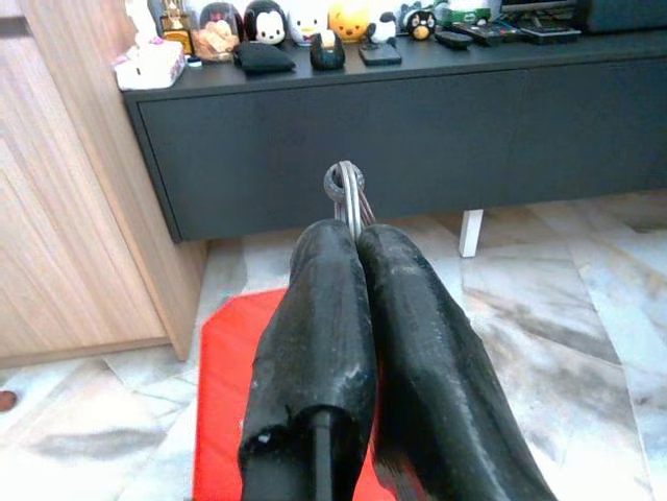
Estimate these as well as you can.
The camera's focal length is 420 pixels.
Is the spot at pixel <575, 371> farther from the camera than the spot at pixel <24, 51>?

yes

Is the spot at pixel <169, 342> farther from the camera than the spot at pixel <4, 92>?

yes

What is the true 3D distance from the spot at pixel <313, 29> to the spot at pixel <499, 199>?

about 24.5 inches

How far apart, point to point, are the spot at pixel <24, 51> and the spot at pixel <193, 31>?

about 17.4 inches

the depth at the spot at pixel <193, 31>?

about 36.9 inches

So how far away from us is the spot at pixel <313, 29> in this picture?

about 40.4 inches

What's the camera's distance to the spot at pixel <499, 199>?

about 40.5 inches

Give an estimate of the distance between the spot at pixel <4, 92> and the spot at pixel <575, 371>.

about 45.6 inches

